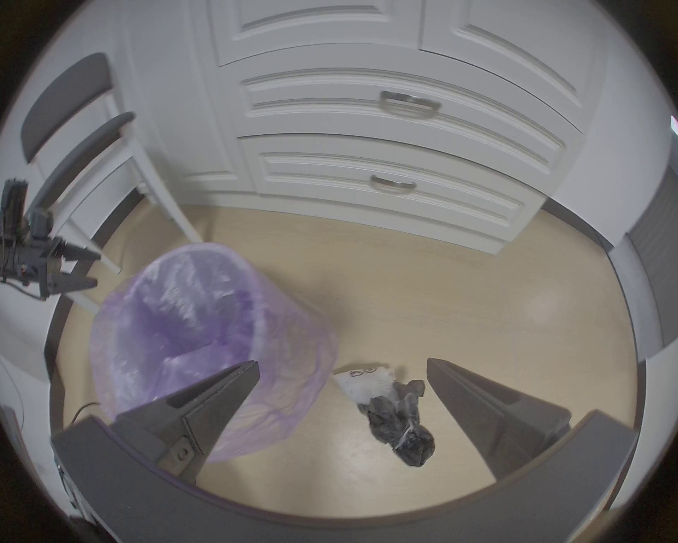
### I need to know which of pixel [458, 284] and pixel [207, 233] is farther from the camera.
Pixel [207, 233].

### How far is pixel [392, 261] from me, looking through this camera?
48.2 centimeters.

### What's the distance to pixel [368, 430] from the camera position?
27.4 centimeters.

